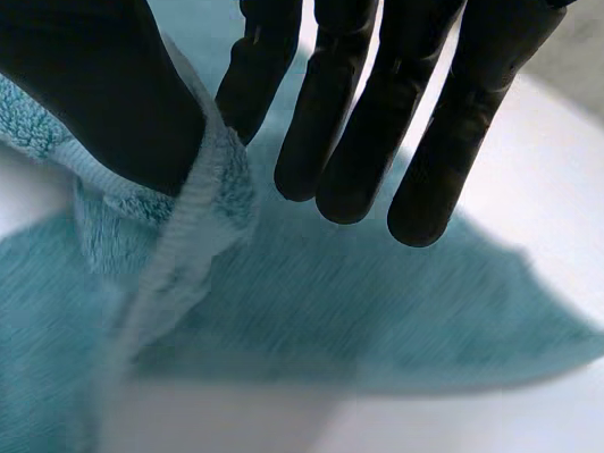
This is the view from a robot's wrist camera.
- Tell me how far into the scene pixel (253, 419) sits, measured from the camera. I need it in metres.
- 0.25 metres
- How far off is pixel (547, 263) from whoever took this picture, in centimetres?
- 39 centimetres
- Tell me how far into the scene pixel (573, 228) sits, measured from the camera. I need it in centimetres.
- 43 centimetres
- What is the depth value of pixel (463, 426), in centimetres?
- 29 centimetres
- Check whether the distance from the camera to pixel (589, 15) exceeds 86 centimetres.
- nope
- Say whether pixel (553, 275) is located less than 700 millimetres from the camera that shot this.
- yep
